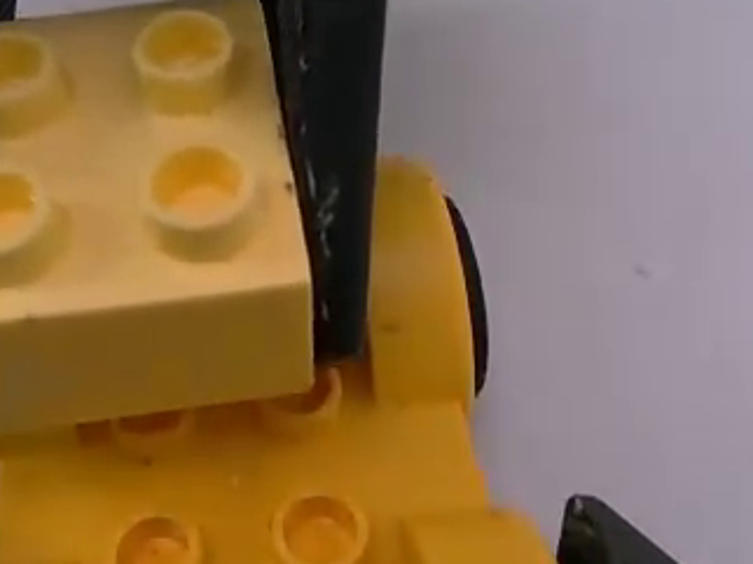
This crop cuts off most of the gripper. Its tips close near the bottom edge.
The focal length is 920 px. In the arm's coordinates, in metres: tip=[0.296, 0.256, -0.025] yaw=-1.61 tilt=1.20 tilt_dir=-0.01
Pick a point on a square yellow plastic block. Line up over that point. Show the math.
Square yellow plastic block: pixel (111, 256)
Going straight down, the gripper lands at: (269, 555)
Offset right in the picture ≈ -0.010 m
Offset up in the picture ≈ 0.012 m
Picture right, in the arm's axes = (cos(yaw), sin(yaw)) = (cos(-1.61), sin(-1.61)) = (-0.039, -0.999)
Picture up, in the arm's axes = (-sin(yaw), cos(yaw)) = (0.999, -0.039)
Move = offset right * picture right + offset up * picture up = -0.010 * (-0.039, -0.999) + 0.012 * (0.999, -0.039) = (0.012, 0.010) m
Target = tip + move = (0.296, 0.256) + (0.012, 0.010) = (0.308, 0.266) m
Length of the move = sqrt(0.012^2 + 0.010^2) = 0.016 m
Already lined up (within 0.02 m)? 0.016 < 0.02, so yes
